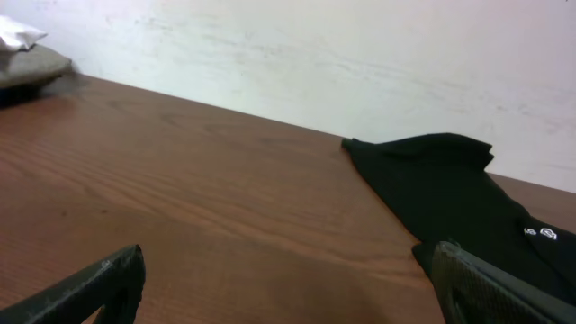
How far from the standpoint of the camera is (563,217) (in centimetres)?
48.7

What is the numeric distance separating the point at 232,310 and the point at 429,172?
0.426m

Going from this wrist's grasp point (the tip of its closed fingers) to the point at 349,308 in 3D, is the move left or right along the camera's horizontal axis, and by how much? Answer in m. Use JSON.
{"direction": "right", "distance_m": 0.061}

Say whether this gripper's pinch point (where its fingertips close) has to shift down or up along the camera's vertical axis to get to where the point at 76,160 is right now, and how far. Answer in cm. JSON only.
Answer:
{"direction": "up", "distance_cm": 3.5}

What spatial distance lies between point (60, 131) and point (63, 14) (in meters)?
0.343

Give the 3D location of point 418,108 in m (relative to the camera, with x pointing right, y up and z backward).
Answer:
(0.258, 0.100, -0.561)

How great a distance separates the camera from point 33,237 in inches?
11.09

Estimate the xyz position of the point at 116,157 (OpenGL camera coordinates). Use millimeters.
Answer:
(-244, 5, -420)

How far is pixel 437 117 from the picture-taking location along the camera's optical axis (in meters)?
0.562

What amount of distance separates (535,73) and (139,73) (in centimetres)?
77.2

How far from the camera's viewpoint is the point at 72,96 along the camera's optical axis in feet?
1.854

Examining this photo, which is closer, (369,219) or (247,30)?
(369,219)

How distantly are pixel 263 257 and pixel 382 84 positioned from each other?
407mm

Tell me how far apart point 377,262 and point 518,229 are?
258mm

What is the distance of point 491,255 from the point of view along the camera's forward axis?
37.1cm

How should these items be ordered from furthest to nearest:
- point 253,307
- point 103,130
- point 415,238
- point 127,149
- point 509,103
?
point 509,103, point 103,130, point 127,149, point 415,238, point 253,307

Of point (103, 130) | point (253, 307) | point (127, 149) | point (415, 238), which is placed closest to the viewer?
point (253, 307)

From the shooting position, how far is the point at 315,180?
0.455m

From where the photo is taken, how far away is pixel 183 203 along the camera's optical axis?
1.179ft

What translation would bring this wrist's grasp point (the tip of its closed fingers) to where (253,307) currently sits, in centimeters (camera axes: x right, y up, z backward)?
(-2.8, -9.6, -16.4)

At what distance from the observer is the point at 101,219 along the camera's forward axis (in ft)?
1.037

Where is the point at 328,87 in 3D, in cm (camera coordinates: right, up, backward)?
(8.5, 14.4, -58.0)

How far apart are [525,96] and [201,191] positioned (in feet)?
1.887

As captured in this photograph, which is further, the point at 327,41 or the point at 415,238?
the point at 327,41

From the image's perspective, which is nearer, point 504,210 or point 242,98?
point 504,210

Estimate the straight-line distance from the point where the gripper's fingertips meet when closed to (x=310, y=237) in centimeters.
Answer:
26.0

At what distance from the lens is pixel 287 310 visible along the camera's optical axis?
10.35 inches
